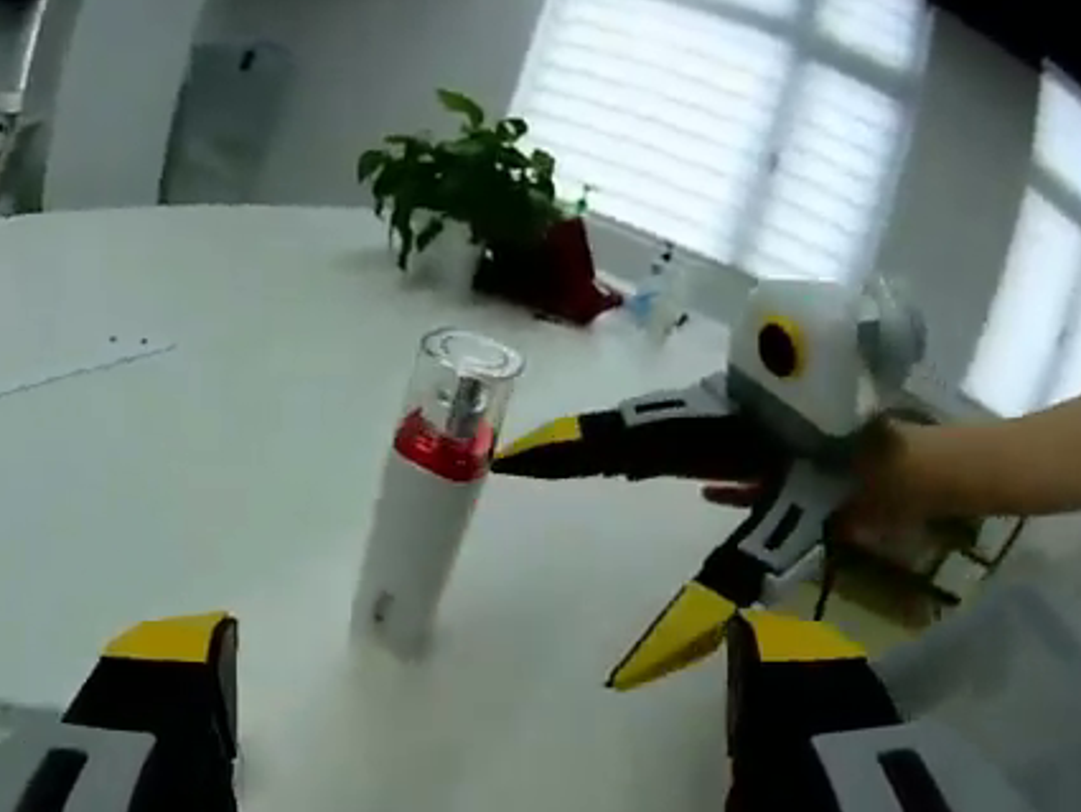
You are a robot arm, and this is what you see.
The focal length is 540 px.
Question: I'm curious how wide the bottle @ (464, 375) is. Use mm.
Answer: 40 millimeters

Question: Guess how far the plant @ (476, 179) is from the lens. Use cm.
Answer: 86.4 centimeters

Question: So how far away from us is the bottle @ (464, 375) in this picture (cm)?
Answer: 20.5 centimeters

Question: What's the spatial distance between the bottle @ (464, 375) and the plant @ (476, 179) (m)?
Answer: 0.737 meters

